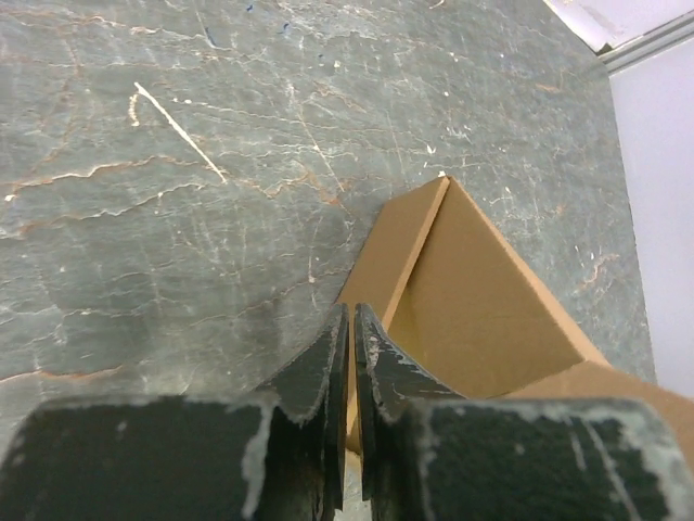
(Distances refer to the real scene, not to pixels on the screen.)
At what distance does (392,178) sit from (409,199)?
50 mm

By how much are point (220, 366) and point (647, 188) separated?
0.79 m

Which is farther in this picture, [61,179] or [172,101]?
[172,101]

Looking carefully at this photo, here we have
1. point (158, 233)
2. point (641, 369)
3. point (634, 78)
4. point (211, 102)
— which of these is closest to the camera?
point (158, 233)

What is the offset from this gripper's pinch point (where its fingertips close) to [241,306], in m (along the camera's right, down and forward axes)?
(-0.062, 0.007, 0.092)

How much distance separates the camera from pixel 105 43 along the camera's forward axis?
0.22 metres

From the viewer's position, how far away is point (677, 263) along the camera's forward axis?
2.241ft

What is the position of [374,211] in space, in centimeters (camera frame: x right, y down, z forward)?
(1.6, -3.7, 32.3)

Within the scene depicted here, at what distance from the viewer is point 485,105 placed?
0.46m

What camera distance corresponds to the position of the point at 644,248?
71.9 centimetres

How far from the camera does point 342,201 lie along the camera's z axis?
30.3 centimetres

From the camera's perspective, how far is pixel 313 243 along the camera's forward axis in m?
0.28

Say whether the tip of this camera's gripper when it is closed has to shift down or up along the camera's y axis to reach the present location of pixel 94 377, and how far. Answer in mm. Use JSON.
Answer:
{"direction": "down", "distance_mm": 34}

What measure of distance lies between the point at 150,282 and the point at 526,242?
38.4 cm

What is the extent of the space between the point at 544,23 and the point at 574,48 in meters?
0.10

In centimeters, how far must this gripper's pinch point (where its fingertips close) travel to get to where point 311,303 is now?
12.6

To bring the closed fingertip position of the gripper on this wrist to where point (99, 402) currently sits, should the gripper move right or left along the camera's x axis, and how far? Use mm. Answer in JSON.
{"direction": "left", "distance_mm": 19}

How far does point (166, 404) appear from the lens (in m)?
0.04

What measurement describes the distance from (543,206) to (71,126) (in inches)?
18.58

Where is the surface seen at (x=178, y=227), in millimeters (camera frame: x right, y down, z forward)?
(-94, -17, 227)

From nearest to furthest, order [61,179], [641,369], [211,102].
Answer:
[61,179] → [211,102] → [641,369]

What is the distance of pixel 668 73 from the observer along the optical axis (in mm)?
726

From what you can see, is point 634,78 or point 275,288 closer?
point 275,288

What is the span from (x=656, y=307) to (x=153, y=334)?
777 mm

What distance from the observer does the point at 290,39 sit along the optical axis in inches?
11.75

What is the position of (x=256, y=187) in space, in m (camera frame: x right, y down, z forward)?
(-0.060, -0.045, 0.261)

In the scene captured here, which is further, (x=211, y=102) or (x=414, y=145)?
(x=414, y=145)
